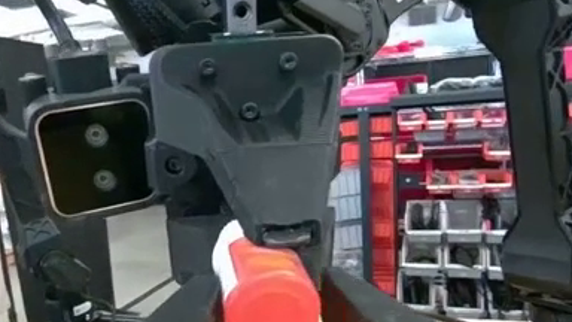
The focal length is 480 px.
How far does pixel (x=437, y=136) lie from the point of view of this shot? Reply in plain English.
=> The camera sees pixel (x=437, y=136) at a depth of 2.16 meters.
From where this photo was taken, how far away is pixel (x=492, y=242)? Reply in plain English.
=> Pixel (x=492, y=242) has a depth from the camera of 1.99 meters.
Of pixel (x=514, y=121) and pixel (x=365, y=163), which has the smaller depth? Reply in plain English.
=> Between pixel (x=514, y=121) and pixel (x=365, y=163), the one that comes first in depth is pixel (x=514, y=121).
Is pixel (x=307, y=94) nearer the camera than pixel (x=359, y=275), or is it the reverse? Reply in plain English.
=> Of the two, pixel (x=307, y=94) and pixel (x=359, y=275), the one nearest the camera is pixel (x=307, y=94).
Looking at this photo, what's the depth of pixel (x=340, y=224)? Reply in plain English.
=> Measured from the camera, pixel (x=340, y=224) is 2.68 meters away.
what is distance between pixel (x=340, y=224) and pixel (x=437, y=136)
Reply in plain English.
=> The Euclidean distance from pixel (x=340, y=224) to pixel (x=437, y=136) measures 0.77 meters.
